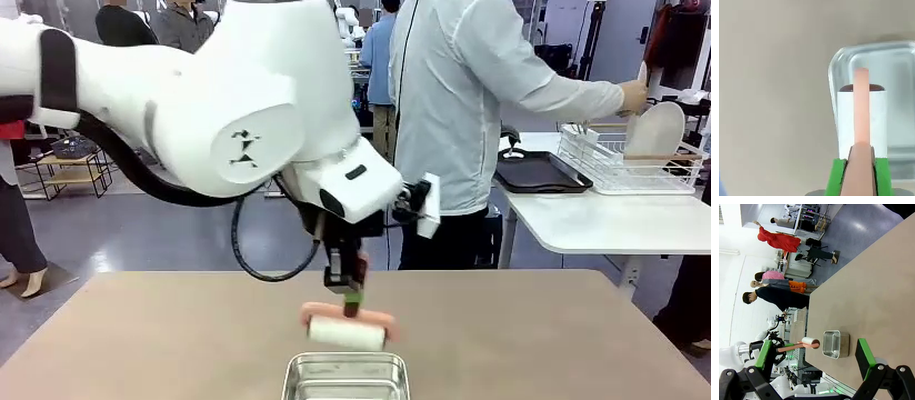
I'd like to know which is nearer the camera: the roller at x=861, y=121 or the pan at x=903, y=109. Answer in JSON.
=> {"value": "roller"}
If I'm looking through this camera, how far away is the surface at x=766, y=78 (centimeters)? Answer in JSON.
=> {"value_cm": 44.6}
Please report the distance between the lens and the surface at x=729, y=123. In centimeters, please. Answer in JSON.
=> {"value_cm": 51.2}
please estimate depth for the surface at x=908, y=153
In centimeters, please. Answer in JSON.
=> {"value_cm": 36.5}
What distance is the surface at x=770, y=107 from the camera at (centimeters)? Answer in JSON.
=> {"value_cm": 45.6}
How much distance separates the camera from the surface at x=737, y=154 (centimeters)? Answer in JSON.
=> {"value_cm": 52.4}
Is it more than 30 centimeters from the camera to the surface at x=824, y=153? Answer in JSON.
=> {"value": true}
